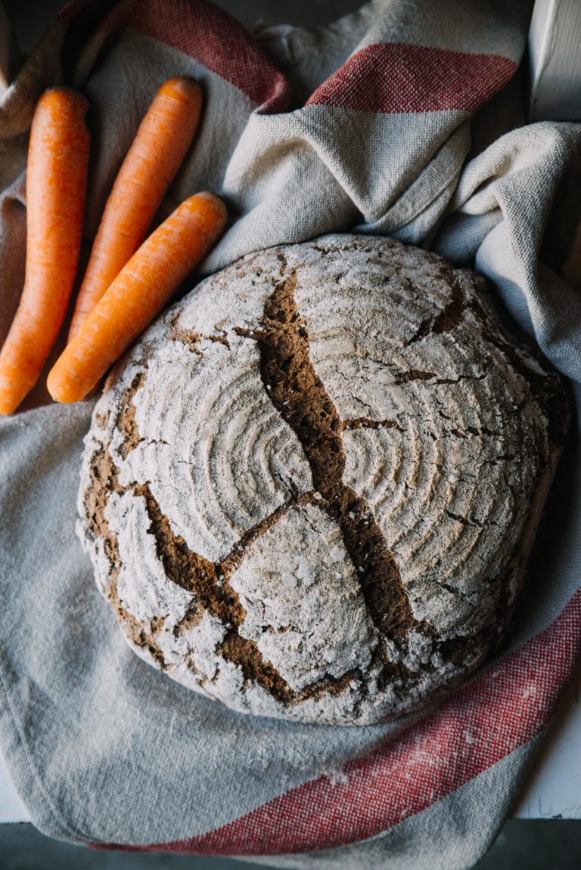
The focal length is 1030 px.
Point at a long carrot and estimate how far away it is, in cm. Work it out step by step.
Location: (139, 188)
Edges: (69, 339), (189, 78)
Apparent size = sqrt((189 - 69)^2 + (339 - 78)^2) = 287 px
Actual size: about 15.5 cm
Depth = focal length * actual size / apparent size = 1030 * 15.5 / 287 = 55.6 cm
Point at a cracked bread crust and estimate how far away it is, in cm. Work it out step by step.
Location: (321, 482)
Edges: (178, 680), (471, 273)
Apparent size = sqrt((471 - 178)^2 + (680 - 273)^2) = 501 px
Actual size: about 23.4 cm
Depth = focal length * actual size / apparent size = 1030 * 23.4 / 501 = 48.1 cm
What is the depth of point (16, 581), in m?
0.54
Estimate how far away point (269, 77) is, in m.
0.55
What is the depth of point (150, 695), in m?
0.53
